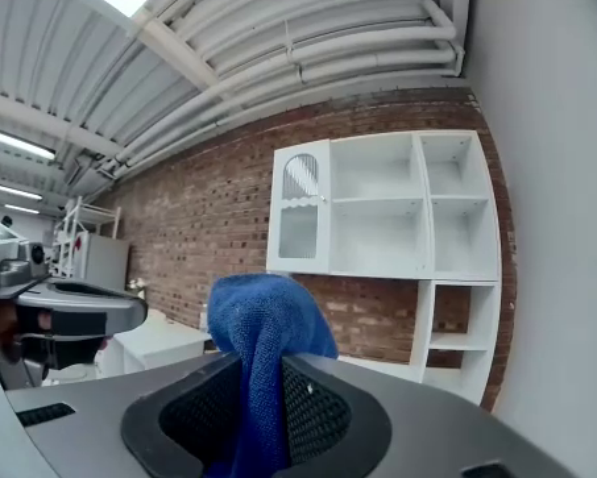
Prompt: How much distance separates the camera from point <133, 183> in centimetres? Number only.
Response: 221.1

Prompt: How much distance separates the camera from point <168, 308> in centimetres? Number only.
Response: 153.2

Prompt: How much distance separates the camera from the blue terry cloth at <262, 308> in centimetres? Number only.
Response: 10.2

